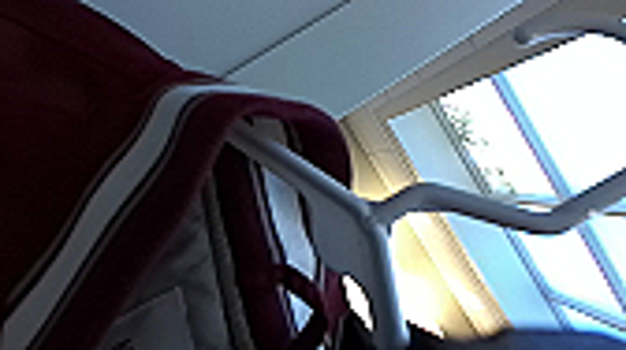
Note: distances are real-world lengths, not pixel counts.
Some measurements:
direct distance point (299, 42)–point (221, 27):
7.3 centimetres
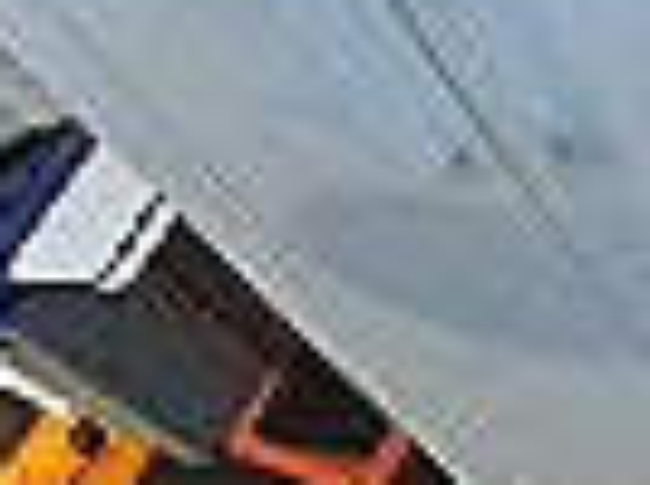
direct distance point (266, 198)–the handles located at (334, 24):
25.3 centimetres
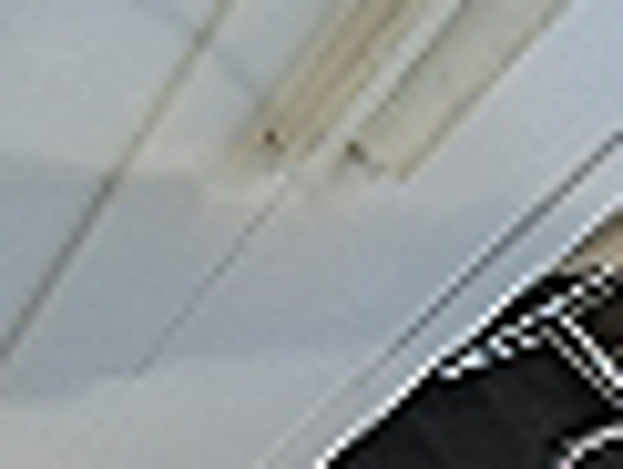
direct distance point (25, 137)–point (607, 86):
38.7 centimetres
